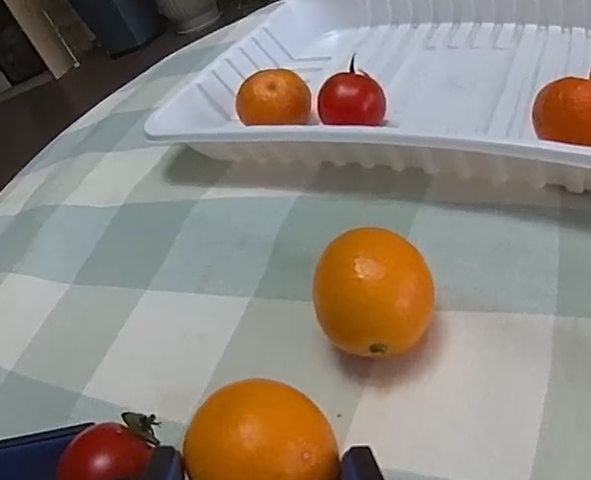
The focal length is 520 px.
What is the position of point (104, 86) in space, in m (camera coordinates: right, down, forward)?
(-0.882, -0.756, 2.259)

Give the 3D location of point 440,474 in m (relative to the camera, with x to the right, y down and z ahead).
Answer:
(0.038, 0.058, 0.117)

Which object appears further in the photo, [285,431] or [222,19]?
[222,19]

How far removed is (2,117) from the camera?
2.829 meters

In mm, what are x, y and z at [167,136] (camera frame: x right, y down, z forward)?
(-63, -53, 250)

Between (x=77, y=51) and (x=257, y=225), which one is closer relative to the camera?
(x=257, y=225)

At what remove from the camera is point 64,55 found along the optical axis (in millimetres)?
2832

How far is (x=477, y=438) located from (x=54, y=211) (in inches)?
11.18

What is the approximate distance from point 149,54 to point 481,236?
98.14 inches

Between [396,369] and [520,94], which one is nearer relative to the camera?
[396,369]

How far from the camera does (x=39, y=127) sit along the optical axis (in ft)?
7.485

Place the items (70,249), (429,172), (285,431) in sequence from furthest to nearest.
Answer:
(70,249)
(429,172)
(285,431)

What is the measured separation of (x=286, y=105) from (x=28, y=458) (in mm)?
195

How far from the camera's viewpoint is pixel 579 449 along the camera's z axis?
0.354 feet

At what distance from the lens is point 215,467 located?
10.3cm

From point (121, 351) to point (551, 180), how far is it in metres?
0.179

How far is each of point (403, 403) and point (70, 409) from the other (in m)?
0.126

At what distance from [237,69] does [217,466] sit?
0.889ft

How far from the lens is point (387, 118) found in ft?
0.821

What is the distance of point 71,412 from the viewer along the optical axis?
17.5 cm

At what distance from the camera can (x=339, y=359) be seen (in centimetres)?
15.4

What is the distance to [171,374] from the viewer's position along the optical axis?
17.3 centimetres

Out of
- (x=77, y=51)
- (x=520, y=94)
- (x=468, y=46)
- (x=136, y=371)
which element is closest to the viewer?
(x=136, y=371)
